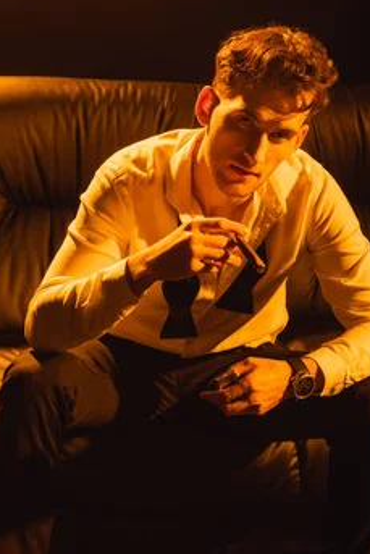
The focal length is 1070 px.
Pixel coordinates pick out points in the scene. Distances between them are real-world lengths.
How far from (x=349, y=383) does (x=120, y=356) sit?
47cm

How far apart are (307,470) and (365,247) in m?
0.49

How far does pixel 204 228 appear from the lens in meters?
1.97

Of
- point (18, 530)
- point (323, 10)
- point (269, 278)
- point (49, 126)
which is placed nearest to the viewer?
point (18, 530)

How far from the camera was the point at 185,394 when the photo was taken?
219 centimetres

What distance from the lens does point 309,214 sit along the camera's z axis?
2.24 m

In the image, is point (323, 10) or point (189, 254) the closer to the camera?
point (189, 254)

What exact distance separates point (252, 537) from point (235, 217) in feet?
2.47

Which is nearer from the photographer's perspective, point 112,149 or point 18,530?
point 18,530

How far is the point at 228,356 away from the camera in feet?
7.38

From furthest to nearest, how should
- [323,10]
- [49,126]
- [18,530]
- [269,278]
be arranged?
[323,10] → [49,126] → [269,278] → [18,530]

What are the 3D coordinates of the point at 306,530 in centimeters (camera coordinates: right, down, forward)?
(28, 59, 245)

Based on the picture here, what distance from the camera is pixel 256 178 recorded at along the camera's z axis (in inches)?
80.6

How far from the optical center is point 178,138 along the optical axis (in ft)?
7.29

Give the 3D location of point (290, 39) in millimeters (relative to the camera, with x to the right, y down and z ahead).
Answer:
(195, -441, 2027)

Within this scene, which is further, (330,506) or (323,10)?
(323,10)

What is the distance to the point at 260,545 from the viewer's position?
2.46 m

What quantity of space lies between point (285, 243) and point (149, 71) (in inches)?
52.8

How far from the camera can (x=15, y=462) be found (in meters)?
1.92

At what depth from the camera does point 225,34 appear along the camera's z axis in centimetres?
341

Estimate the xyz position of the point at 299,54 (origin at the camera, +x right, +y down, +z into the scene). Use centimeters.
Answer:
(21, -41, 200)

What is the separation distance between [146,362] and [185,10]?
5.03ft

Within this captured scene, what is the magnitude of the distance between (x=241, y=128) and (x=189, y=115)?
0.95m
